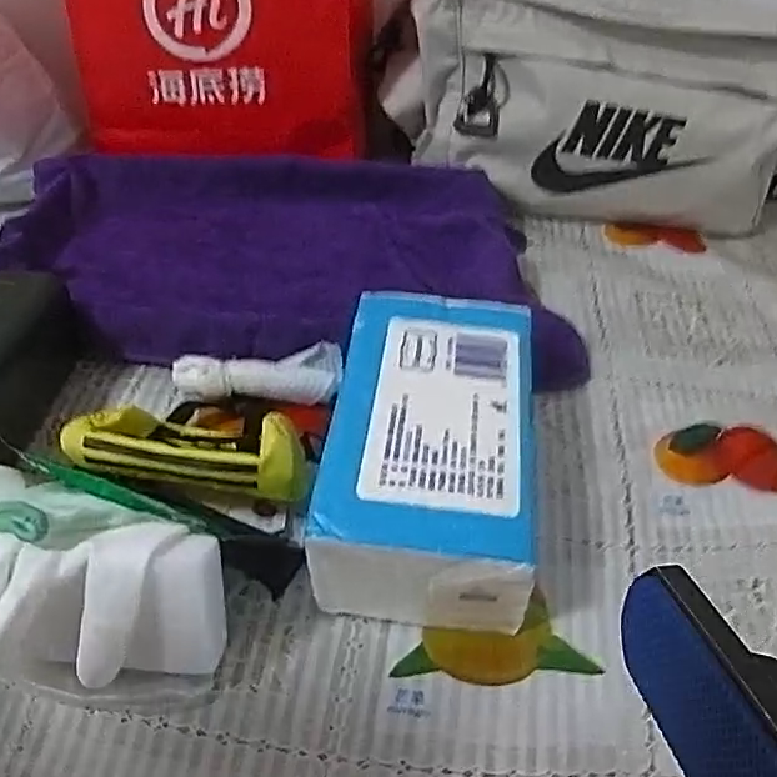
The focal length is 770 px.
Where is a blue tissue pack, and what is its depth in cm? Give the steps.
Location: (422, 502)
Edges: (324, 451), (535, 469)
Span in pixels = sqrt((535 - 324)^2 + (469 - 451)^2) = 212 px
Physical span: about 8.8 cm
Distance = focal length * physical span / span in pixels = 770 * 8.8 / 212 = 32.0 cm
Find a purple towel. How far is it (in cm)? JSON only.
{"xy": [173, 255], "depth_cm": 54.5}
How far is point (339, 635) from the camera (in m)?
0.31
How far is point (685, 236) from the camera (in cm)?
55.2
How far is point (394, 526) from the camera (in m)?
0.28
